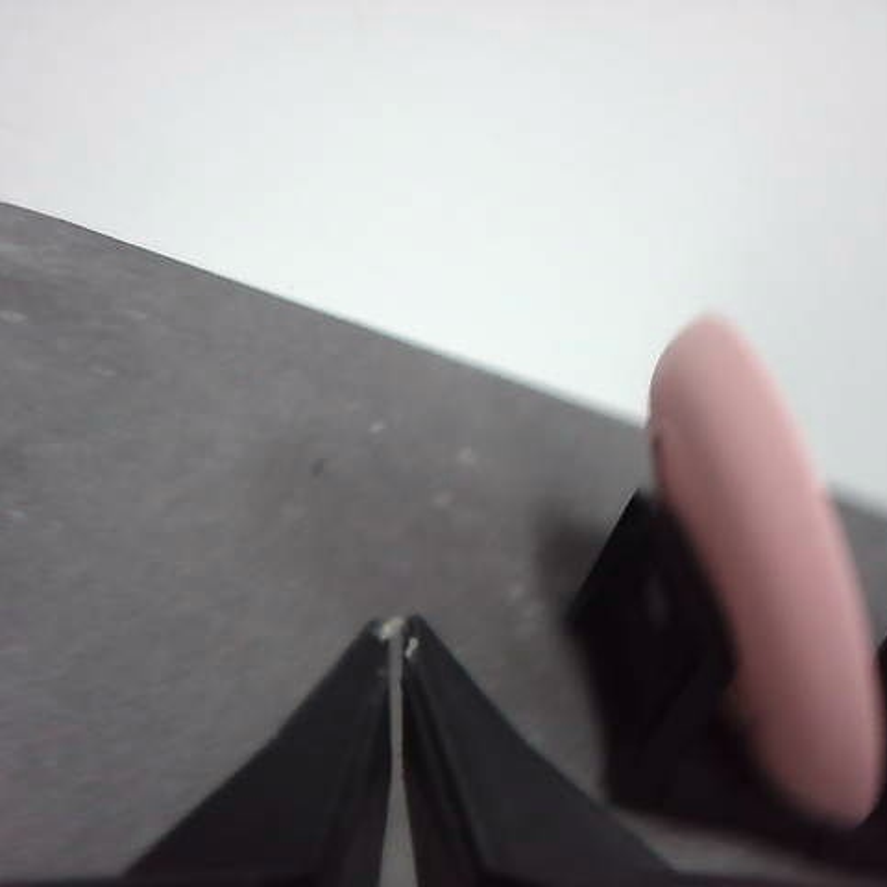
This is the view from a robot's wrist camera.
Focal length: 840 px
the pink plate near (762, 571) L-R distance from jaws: 11.9 centimeters to the right.
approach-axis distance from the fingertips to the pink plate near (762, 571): 14.0 centimeters.
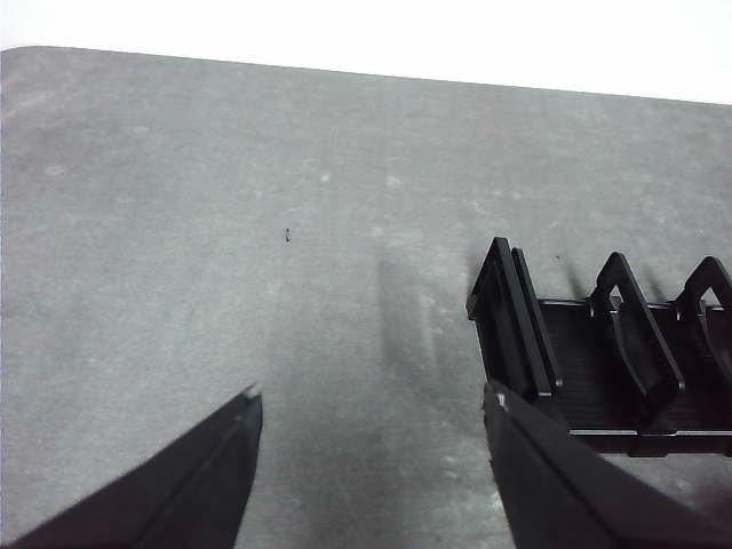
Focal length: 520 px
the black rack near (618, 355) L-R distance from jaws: 16.9 centimeters to the right.
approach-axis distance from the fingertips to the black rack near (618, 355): 21.7 centimeters.
